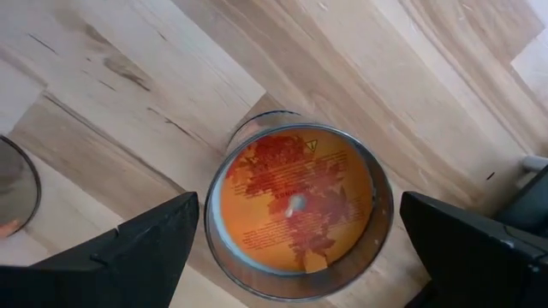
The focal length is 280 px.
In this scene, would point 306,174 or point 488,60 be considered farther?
point 488,60

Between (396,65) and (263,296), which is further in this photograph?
(396,65)

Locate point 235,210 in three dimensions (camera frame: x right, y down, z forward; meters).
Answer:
(-0.020, 0.025, 0.125)

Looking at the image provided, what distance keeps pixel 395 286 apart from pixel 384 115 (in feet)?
0.463

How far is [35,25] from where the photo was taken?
0.534ft

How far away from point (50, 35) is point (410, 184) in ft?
0.848

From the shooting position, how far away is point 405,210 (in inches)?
4.12

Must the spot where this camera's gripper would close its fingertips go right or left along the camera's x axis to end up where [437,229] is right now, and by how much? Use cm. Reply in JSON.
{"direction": "right", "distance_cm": 3.9}

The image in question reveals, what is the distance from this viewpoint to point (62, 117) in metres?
0.175

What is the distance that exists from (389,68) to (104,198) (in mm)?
214

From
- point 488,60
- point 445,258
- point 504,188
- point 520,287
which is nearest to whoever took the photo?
point 520,287

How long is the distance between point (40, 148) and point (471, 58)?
0.970ft

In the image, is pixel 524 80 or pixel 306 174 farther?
pixel 524 80

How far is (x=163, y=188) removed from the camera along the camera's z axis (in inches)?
7.53

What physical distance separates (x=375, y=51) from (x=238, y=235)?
147 mm

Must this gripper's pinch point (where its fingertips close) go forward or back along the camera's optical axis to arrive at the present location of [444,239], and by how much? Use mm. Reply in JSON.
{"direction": "back", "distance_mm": 26}

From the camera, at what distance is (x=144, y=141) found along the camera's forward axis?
0.601 feet

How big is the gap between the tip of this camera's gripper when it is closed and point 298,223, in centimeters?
2.5

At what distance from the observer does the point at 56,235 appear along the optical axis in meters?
0.191

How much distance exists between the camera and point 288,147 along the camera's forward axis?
122 millimetres

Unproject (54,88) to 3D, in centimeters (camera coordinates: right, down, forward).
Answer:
(-14.1, -4.1, 17.1)

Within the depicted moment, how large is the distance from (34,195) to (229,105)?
0.465 ft

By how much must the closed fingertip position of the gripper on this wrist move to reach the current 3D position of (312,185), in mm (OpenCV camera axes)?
(4, -4, 17)

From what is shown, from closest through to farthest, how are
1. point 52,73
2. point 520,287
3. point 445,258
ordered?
point 520,287
point 445,258
point 52,73

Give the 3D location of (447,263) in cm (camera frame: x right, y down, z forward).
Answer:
(5.0, 3.3, 8.3)

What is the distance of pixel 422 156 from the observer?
0.205 metres

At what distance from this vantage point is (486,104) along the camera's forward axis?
20.1cm
